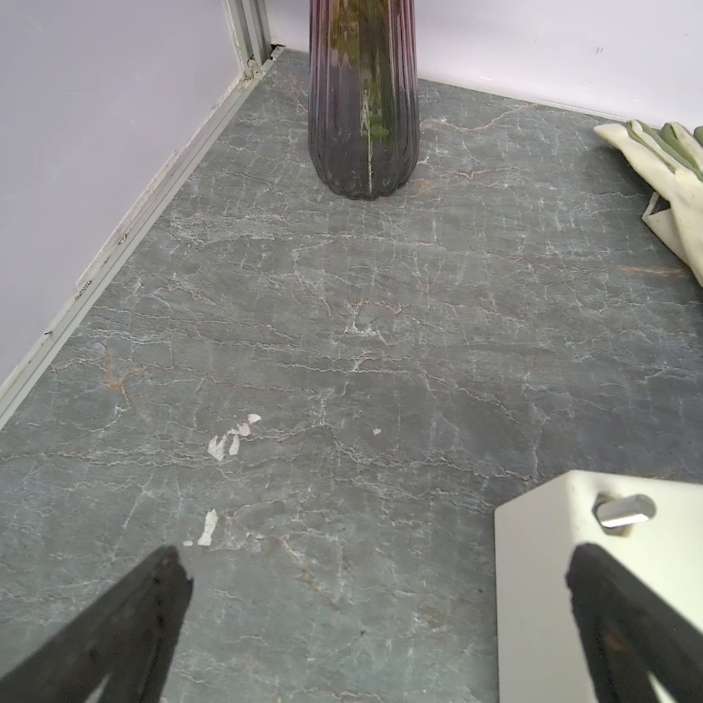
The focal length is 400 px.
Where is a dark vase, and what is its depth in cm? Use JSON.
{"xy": [361, 33], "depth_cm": 27.6}
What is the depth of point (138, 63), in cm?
37.0
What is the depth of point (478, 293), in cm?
32.4
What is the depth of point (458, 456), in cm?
26.6
